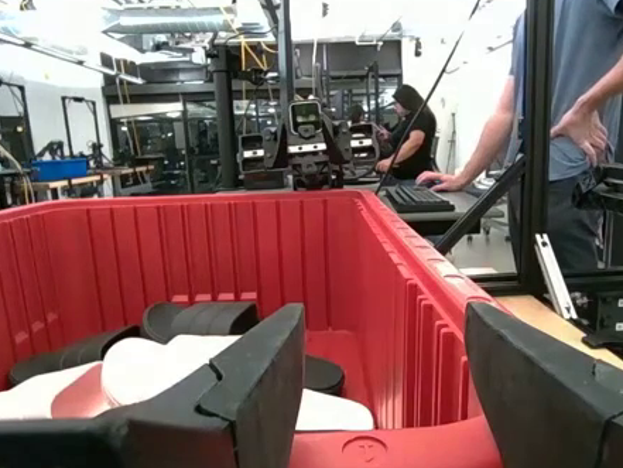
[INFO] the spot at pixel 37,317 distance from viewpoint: 58.3cm
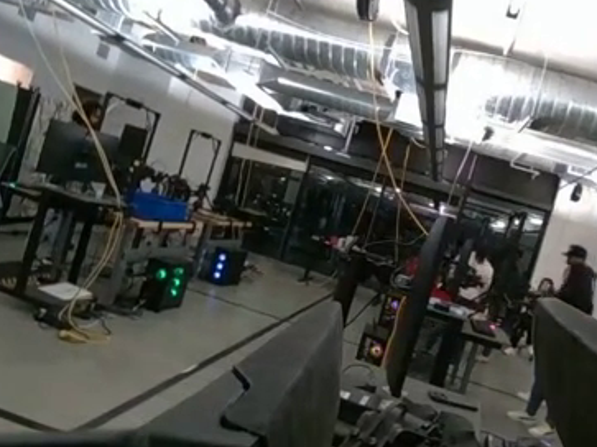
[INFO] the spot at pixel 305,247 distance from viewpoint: 630.8cm
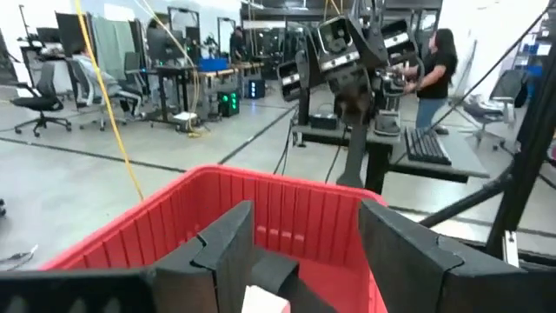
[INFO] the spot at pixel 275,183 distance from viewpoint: 64.6cm
